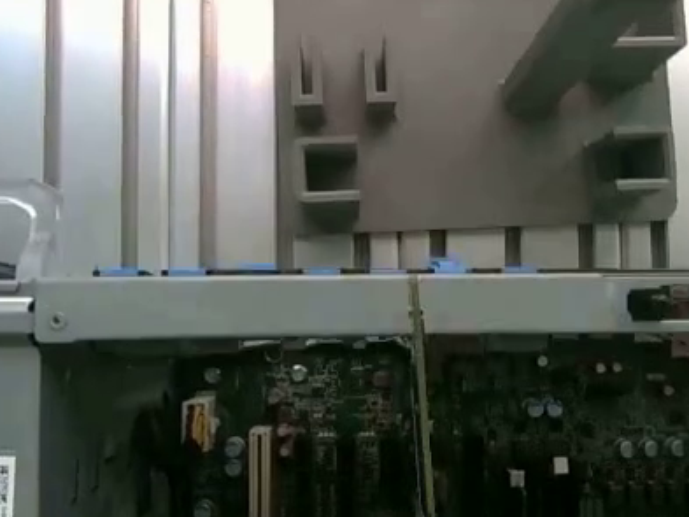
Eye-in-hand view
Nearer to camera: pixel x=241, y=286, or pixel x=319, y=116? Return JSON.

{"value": "pixel x=241, y=286"}

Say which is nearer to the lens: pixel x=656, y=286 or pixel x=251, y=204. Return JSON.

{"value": "pixel x=656, y=286"}

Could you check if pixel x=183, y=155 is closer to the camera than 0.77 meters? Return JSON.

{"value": true}

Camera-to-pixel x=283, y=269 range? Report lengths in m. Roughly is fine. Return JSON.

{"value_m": 0.35}

